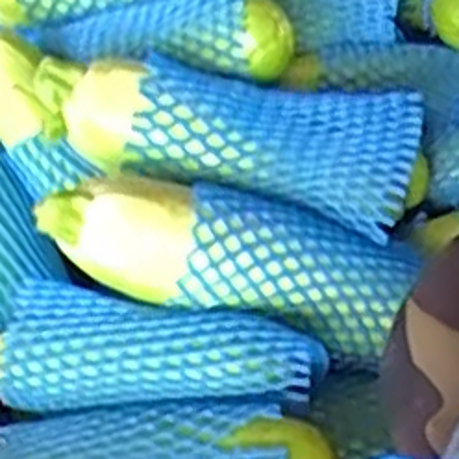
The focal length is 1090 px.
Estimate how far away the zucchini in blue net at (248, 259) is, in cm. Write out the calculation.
Endpoints: (38, 205), (398, 308)
Real span ≈ 20.7 cm
Apparent span = √((398 − 38)² + (308 − 205)²) = 374 px
Distance from the camera = focal length × real span ÷ apparent span = 1090 × 20.7 ÷ 374 = 60.3 cm
